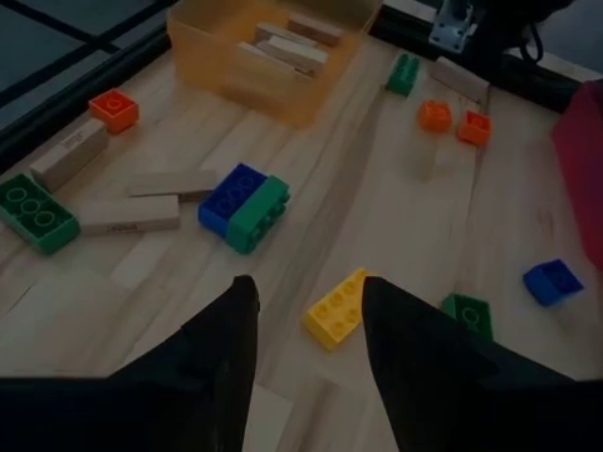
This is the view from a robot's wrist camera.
### Which is nearer to us in this shot, point [587, 359] or point [48, 312]? Reply in plain English.
The nearer one is point [48, 312].

### Point [392, 150] and point [182, 186]: which of them is farther from the lens? Reply in plain English.
My answer is point [392, 150].

### How far is point [587, 359] from point [589, 264]? Reply in plain English.
Looks like 114 mm.

